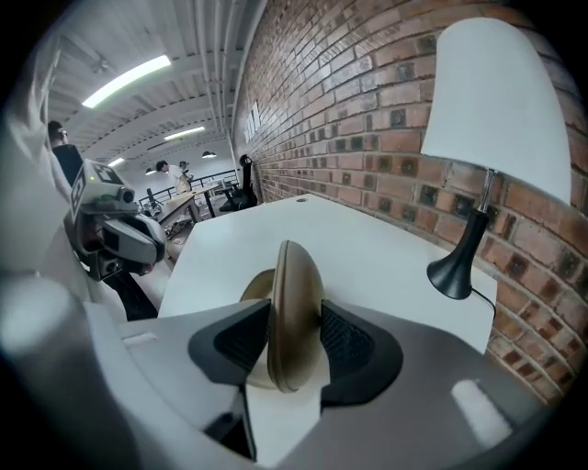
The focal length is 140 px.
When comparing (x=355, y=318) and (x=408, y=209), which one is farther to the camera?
(x=408, y=209)

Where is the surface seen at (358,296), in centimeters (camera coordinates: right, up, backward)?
(10.1, -9.8, -19.8)

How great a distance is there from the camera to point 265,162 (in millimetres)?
1338

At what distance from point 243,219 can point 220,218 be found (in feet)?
0.420

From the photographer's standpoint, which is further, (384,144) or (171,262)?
(171,262)

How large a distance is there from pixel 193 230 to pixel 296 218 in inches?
16.18

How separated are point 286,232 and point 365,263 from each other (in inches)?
8.87

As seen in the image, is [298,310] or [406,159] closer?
[298,310]

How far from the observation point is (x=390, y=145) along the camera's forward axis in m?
0.282

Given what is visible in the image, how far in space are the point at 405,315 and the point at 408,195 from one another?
280mm

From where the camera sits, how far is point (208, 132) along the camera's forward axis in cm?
318.8

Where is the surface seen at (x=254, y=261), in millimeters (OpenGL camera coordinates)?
(-89, -60, -299)

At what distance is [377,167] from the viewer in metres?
0.342

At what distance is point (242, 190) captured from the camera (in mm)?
2033

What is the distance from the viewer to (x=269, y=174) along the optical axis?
1364 millimetres

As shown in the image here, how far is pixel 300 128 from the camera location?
24.08 inches

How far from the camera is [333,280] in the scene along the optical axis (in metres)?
0.234

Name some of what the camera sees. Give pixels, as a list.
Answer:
- white shade [491, 109]
